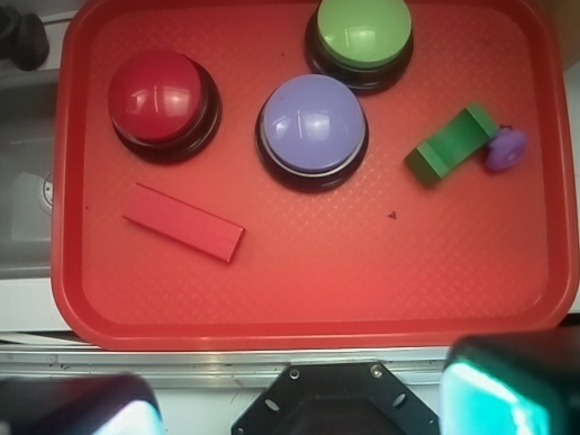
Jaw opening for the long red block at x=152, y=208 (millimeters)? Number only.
27

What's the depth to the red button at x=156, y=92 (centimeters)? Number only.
26

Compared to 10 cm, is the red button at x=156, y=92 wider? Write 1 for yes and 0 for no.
0

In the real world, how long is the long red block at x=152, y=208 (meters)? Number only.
0.09

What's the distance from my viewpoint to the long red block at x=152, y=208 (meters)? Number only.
0.28

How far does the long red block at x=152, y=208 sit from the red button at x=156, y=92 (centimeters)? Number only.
8

